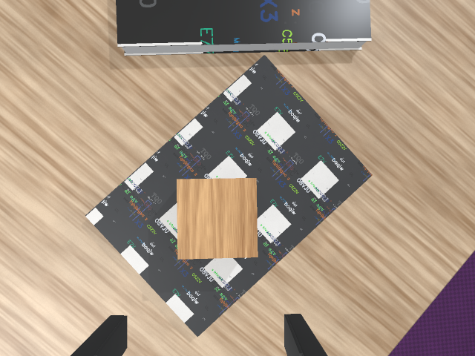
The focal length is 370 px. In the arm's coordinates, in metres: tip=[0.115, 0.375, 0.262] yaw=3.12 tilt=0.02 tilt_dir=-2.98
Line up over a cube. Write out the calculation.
Cube: at (217, 218)
Going straight down, the gripper lands at: (213, 251)
Gap right in the picture: about 0.003 m
Gap up in the picture: about 0.034 m
Picture right, in the arm's axes = (cos(yaw), sin(yaw)) = (cos(3.12), sin(3.12)) = (-1.000, 0.022)
Picture up, in the arm's axes = (-sin(yaw), cos(yaw)) = (-0.022, -1.000)
Move = gap right * picture right + gap up * picture up = 0.003 * (-1.000, 0.022) + 0.034 * (-0.022, -1.000) = (-0.004, -0.034) m
New position = tip + move = (0.115, 0.375) + (-0.004, -0.034) = (0.111, 0.341) m
Distance to move = sqrt((-0.004)^2 + (-0.034)^2) = 0.034 m
Lined up to begin with (within 0.02 m)? 0.034 >= 0.02, so no
